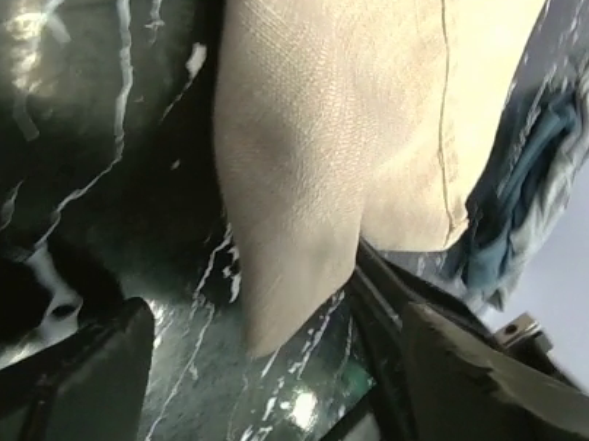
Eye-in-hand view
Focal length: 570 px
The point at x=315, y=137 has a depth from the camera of 5.7 inches.
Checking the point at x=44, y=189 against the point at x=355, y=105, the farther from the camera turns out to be the point at x=355, y=105.
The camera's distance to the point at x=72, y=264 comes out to 5.0 inches.
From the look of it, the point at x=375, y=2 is 6.5 inches from the camera.
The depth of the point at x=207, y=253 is 6.7 inches.
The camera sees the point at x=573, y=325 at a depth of 32.7 inches.
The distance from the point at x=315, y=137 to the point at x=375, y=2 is 2.0 inches.
